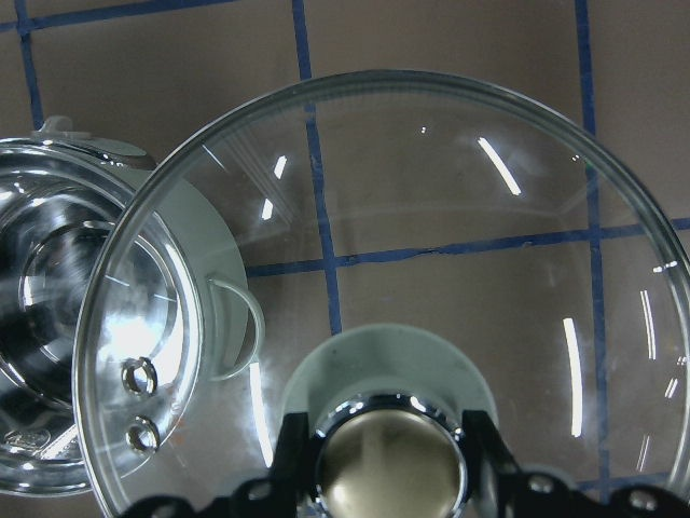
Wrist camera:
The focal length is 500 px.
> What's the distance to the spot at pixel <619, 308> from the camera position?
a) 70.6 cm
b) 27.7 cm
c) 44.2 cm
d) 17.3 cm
c
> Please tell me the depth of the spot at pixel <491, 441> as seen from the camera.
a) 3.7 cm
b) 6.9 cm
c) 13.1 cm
c
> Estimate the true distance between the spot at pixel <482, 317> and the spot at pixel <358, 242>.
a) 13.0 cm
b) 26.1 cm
a
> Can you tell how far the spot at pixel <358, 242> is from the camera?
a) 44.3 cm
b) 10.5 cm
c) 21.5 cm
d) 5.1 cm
a
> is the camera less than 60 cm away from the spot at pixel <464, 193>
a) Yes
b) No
a
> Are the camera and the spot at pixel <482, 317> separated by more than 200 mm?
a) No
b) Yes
b
